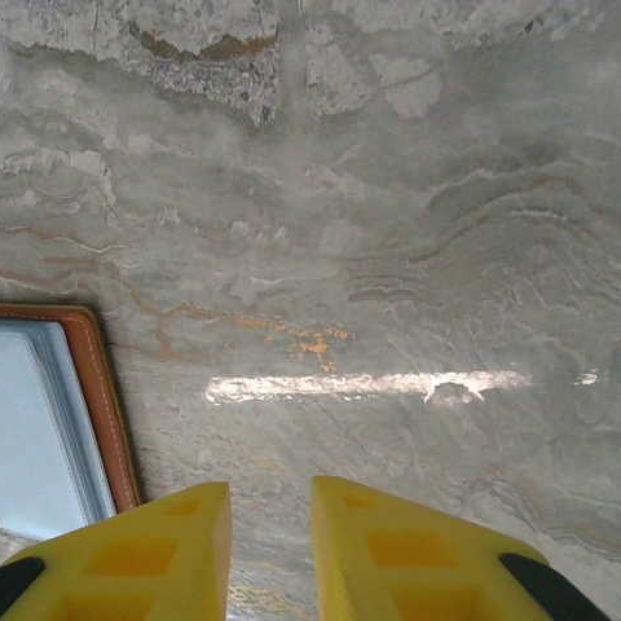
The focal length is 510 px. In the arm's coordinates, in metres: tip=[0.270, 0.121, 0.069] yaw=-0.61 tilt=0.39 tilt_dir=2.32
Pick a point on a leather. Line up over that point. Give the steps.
Leather: pixel (78, 322)
Spot straight below the gripper: (345, 368)
Error right in the picture ≈ -0.088 m
Error up in the picture ≈ 0.006 m
Picture right, in the arm's axes = (cos(yaw), sin(yaw)) = (cos(-0.61), sin(-0.61)) = (0.820, -0.573)
Picture up, in the arm's axes = (-sin(yaw), cos(yaw)) = (0.573, 0.820)
Move = error right × picture right + error up × picture up = -0.088 × (0.820, -0.573) + 0.006 × (0.573, 0.820) = (-0.069, 0.055) m
Goal = tip + move = (0.270, 0.121) + (-0.069, 0.055) = (0.201, 0.176) m
Length of the move = √((-0.069)² + 0.055²) = 0.088 m
Lined up before moving (within 0.02 m)? 0.088 ≥ 0.02, so no
